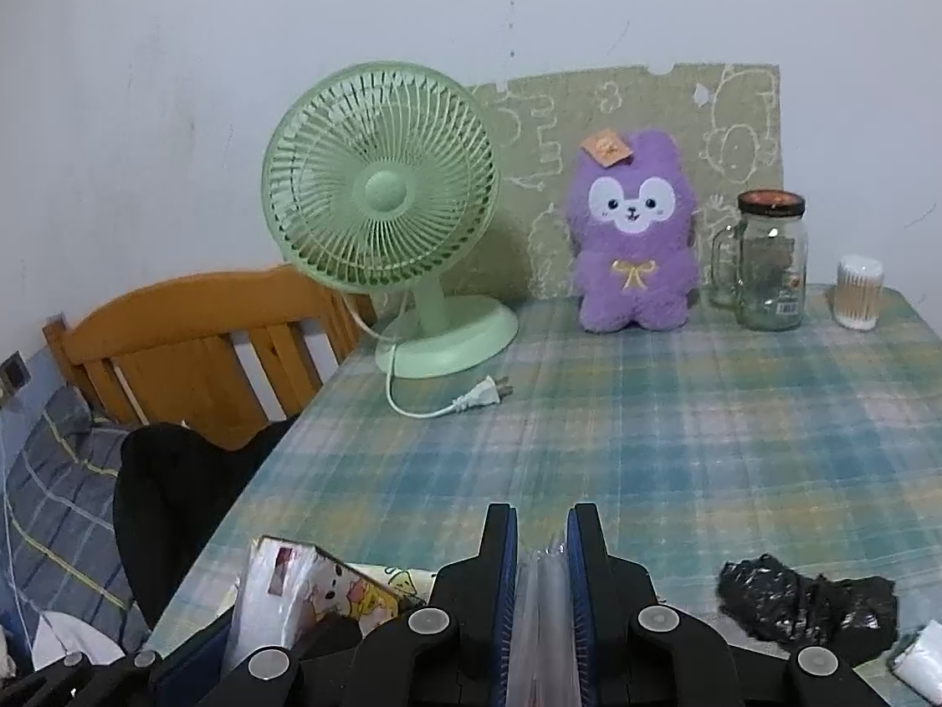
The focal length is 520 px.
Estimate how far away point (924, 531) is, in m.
0.268
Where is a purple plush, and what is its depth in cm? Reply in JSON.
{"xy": [628, 213], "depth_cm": 50.2}
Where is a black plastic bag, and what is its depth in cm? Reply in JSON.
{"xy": [791, 610], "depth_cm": 23.0}
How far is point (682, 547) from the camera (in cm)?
31.1
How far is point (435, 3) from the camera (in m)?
0.461
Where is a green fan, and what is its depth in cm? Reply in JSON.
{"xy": [382, 164], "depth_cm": 38.4}
